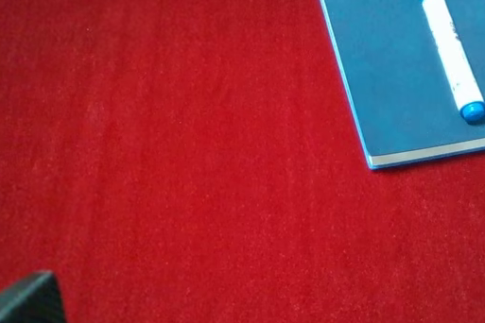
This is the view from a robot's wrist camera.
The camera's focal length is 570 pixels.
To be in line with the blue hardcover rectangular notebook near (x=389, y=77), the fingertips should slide 7 cm right.
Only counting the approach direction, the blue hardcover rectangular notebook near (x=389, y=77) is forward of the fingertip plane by 29 cm.
